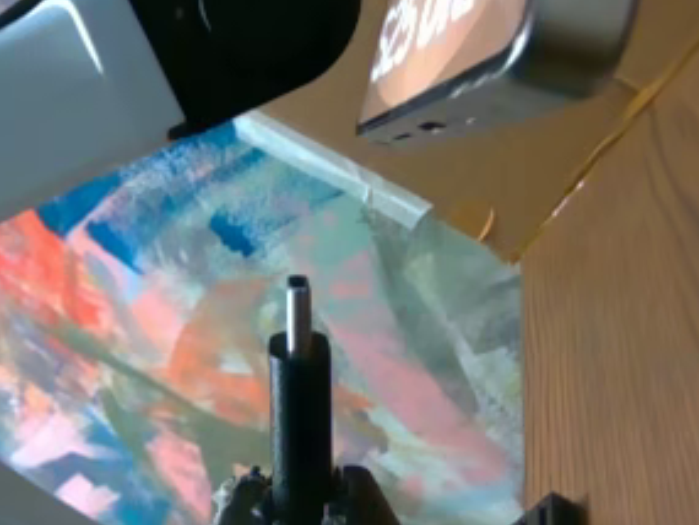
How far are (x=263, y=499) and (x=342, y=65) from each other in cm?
70.3

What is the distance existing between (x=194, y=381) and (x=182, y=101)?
86.5 centimetres

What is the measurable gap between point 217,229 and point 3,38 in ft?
2.261

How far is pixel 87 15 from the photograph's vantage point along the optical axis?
21.8 centimetres

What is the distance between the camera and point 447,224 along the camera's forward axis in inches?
32.78

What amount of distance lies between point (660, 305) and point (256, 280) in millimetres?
509

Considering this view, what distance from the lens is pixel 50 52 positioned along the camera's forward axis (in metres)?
0.221

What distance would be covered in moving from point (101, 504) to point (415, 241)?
29.15 inches

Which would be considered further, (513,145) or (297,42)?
(513,145)

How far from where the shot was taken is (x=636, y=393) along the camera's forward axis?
51.5cm

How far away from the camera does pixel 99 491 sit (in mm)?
1246

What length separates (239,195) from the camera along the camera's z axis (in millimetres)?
876

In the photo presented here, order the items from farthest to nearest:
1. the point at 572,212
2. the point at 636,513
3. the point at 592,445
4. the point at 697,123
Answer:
the point at 572,212 > the point at 697,123 > the point at 592,445 > the point at 636,513

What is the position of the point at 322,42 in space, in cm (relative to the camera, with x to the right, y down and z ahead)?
(-0.8, -6.4, 23.0)

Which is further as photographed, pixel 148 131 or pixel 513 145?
pixel 513 145

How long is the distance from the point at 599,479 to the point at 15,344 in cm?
85.6

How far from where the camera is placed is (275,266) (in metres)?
0.921

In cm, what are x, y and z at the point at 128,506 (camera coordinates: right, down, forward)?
(-35.3, 38.8, 124.8)

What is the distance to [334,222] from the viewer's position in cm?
87.1

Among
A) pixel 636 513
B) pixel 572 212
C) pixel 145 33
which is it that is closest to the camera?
pixel 145 33

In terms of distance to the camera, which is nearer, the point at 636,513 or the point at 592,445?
the point at 636,513

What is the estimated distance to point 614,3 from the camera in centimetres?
6.2

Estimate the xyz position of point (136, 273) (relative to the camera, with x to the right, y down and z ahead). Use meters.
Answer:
(-0.267, 0.014, 0.972)
